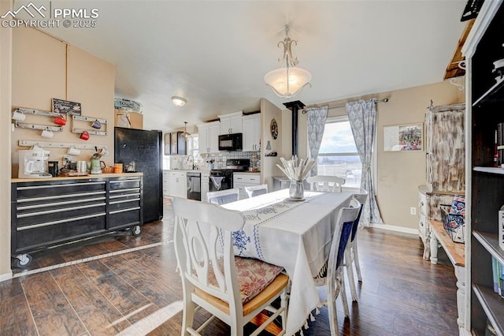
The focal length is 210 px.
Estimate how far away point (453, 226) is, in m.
1.889
